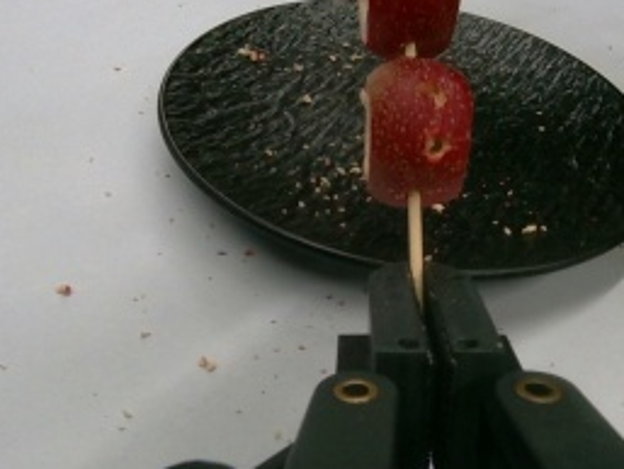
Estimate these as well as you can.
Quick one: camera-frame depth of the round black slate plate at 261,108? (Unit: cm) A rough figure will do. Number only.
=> 23
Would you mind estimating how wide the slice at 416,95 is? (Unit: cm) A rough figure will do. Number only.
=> 2
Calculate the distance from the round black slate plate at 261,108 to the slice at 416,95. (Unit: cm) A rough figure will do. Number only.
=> 15
